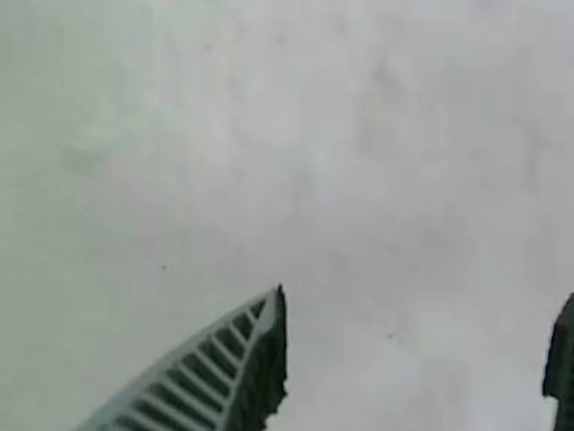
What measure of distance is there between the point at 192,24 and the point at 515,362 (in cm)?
10.9

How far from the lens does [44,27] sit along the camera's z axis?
0.579ft

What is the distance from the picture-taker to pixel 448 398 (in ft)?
0.49

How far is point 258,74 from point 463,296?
0.07m

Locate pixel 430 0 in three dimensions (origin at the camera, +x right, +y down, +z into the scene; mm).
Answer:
(33, -49, 153)

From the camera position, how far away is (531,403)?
0.481 ft

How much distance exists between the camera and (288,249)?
0.526 feet

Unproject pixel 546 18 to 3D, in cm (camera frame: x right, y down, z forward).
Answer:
(5.8, -4.4, 14.7)

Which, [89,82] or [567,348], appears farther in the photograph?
[89,82]

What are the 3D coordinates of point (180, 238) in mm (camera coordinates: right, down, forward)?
(-26, 6, 167)

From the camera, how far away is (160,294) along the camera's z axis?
0.17 metres

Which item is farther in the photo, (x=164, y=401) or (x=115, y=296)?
(x=115, y=296)

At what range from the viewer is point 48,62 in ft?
0.58

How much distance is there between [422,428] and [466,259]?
39mm

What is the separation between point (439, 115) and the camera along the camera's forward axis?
0.500 feet

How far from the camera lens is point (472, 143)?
0.15 meters

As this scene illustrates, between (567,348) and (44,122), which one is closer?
(567,348)

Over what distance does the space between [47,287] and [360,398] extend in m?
0.08

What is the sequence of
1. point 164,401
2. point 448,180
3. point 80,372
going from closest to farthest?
point 164,401
point 448,180
point 80,372

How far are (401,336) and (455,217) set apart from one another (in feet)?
0.10

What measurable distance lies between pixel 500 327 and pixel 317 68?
0.07m

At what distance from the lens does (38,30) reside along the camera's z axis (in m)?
0.18

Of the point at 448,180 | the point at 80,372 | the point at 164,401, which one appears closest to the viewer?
the point at 164,401
